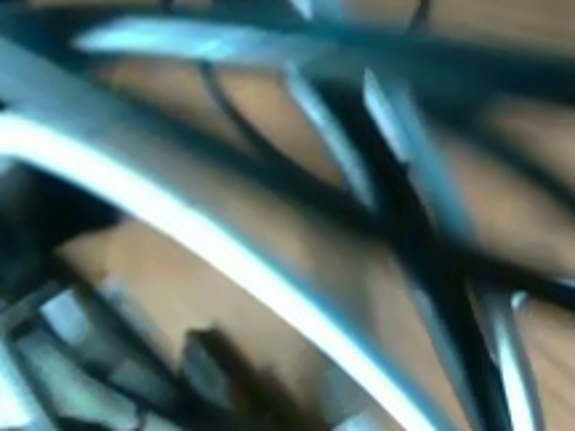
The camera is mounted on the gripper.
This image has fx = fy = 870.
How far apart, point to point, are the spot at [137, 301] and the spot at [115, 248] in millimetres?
109

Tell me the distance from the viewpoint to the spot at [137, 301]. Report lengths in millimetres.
870

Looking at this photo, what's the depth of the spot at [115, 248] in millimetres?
963

